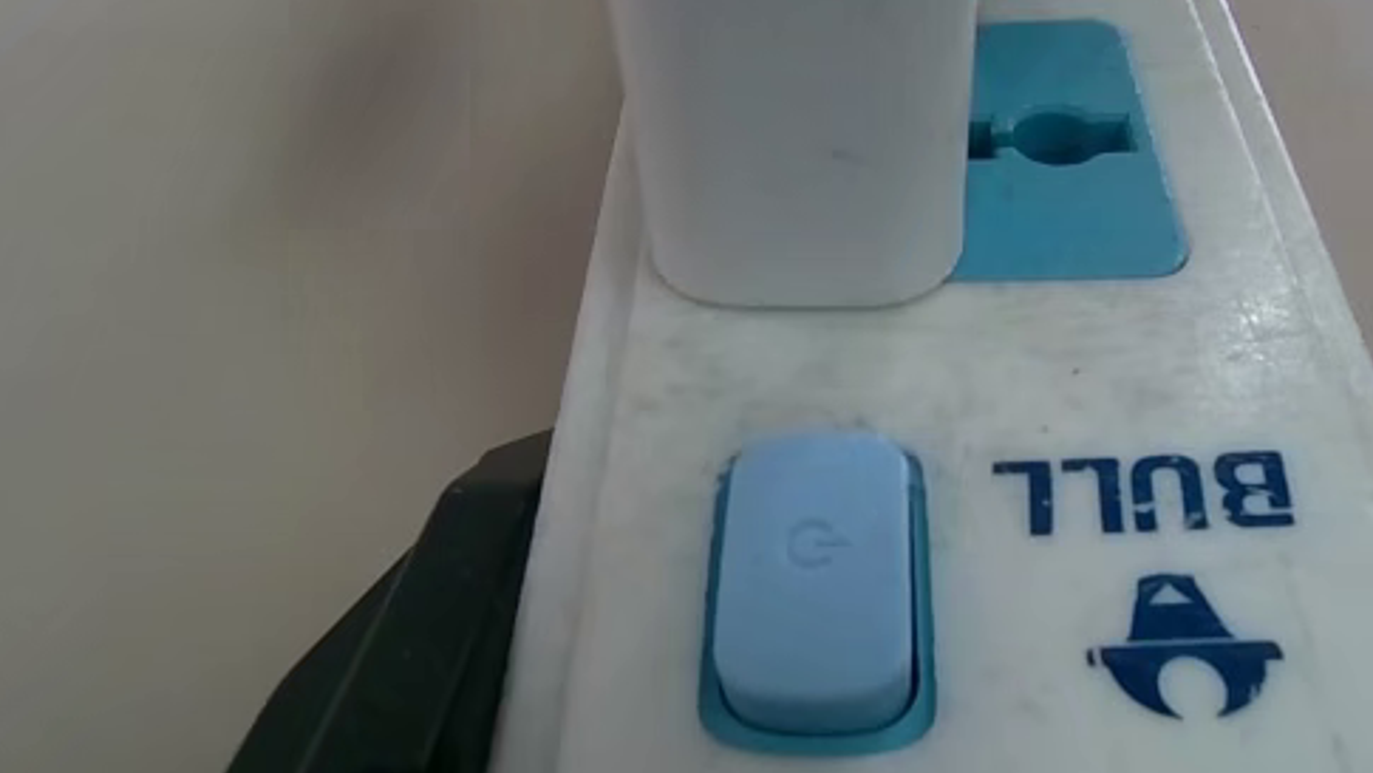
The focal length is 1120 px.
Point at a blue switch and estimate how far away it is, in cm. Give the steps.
Location: (819, 584)
Edges: (816, 431), (816, 754)
Apparent size = 754 - 431 = 323 px
True size ≈ 1.9 cm
Distance = focal length × true size / apparent size = 1120 × 1.9 / 323 = 6.6 cm
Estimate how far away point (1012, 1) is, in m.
0.106
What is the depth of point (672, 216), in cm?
7.8
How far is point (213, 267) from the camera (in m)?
0.136
